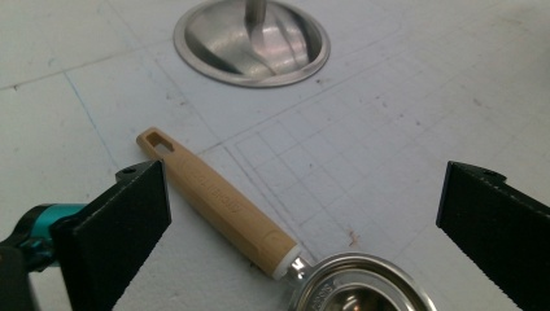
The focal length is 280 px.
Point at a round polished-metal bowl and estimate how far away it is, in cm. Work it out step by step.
Position in the image: (263, 53)
Endpoints: (175, 43), (328, 43)
Span in the image = 328 − 175 = 153 px
True span ≈ 14.4 cm
Distance = focal length × true span / span in the image = 280 × 14.4 / 153 = 26.4 cm
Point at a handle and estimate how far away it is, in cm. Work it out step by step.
Position in the image: (221, 204)
Endpoints: (202, 215), (230, 184)
Span in the image = √((230 − 202)² + (215 − 184)²) = 42 px
True span ≈ 2.3 cm
Distance = focal length × true span / span in the image = 280 × 2.3 / 42 = 15.3 cm
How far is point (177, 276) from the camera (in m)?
0.143
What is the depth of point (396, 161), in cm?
20.5
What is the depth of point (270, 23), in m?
0.275
